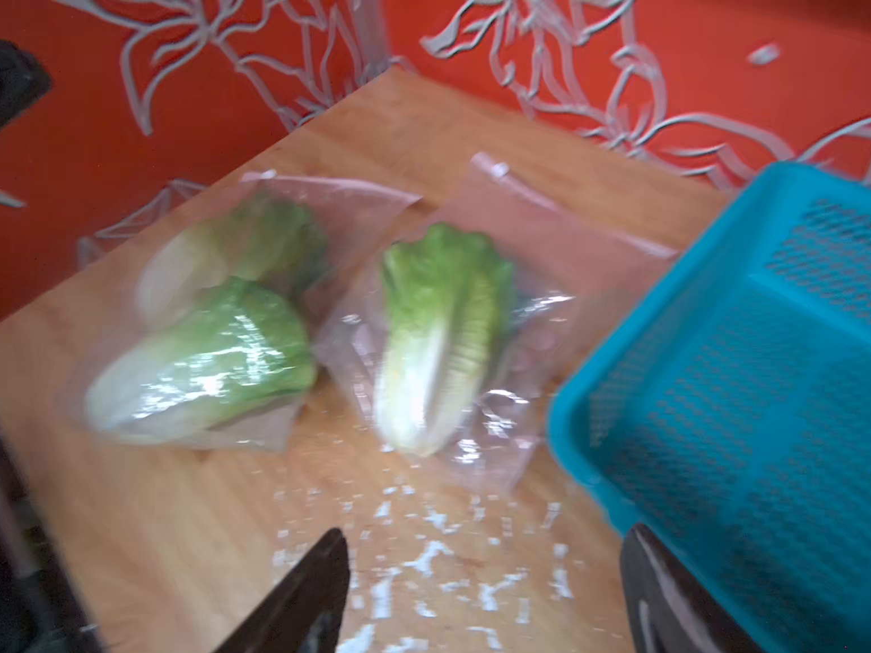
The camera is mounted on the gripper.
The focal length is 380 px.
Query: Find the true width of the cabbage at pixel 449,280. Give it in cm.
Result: 9.1
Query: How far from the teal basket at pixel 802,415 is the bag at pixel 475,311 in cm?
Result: 30.1
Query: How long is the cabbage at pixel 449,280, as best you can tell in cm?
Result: 17.8
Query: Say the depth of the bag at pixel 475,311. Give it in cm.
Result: 30.9
